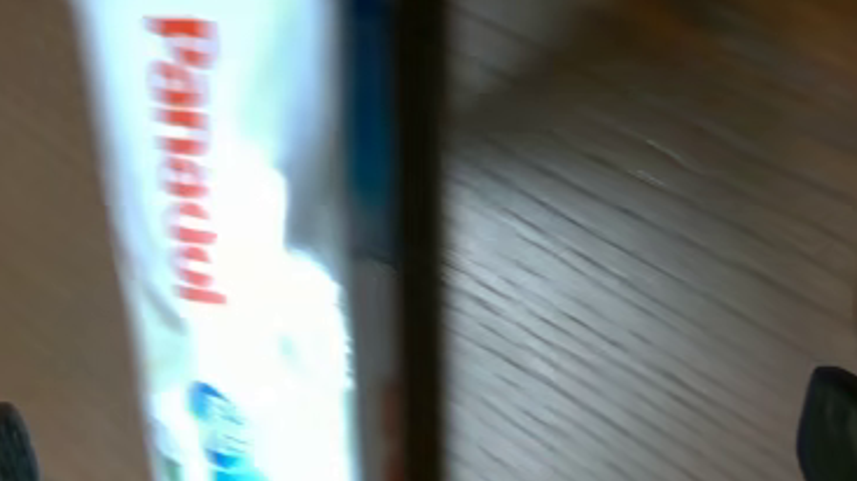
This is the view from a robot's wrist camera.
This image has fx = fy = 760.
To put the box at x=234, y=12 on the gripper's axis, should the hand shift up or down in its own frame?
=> Up.
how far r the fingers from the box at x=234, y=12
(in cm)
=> Roughly 6.4 cm.
